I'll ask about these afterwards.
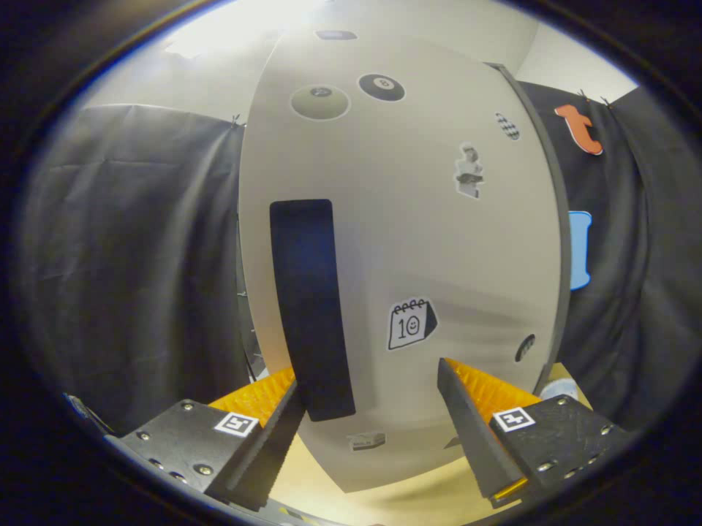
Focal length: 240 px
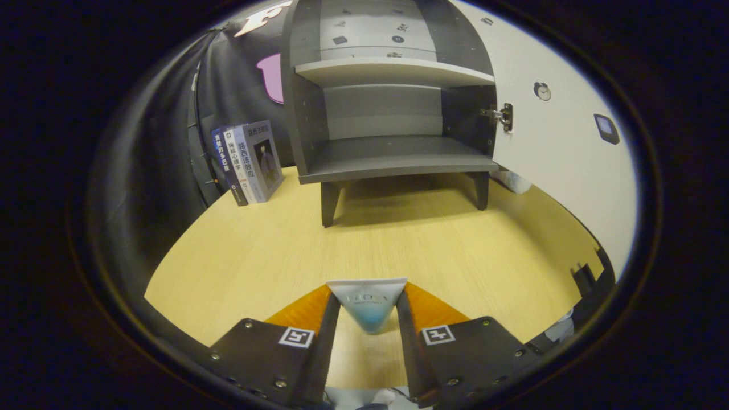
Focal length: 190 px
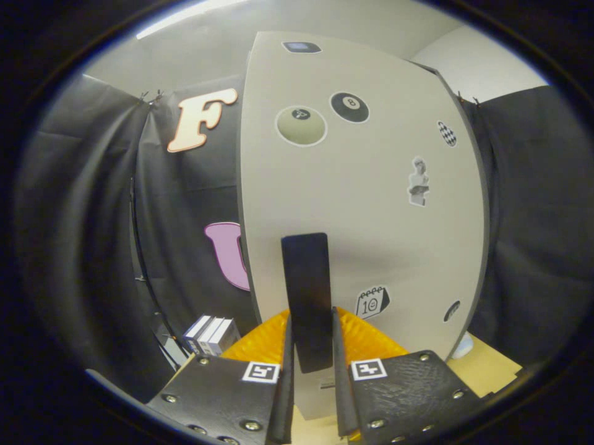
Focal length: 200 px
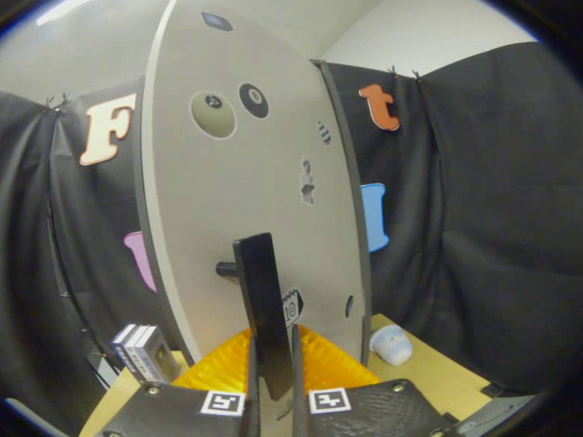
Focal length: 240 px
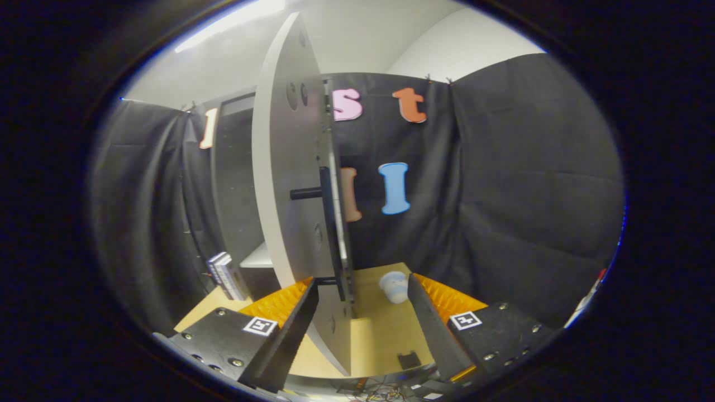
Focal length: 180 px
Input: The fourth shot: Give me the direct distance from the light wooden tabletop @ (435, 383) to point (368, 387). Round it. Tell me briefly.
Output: About 70 cm apart.
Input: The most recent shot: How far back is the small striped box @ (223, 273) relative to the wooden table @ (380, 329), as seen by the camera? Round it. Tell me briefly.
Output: Approximately 9 cm.
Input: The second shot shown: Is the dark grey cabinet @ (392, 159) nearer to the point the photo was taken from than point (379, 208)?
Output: Yes
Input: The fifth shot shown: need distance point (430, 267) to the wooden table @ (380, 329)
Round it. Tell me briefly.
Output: Best guess: 67 cm.
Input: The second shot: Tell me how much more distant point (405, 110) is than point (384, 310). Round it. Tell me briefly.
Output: Close to 32 cm.
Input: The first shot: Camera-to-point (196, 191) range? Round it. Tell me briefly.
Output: Depth: 59 cm.
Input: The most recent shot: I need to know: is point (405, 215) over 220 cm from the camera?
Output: No
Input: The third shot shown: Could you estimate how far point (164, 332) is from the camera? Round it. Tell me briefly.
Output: Somewhere near 61 cm.
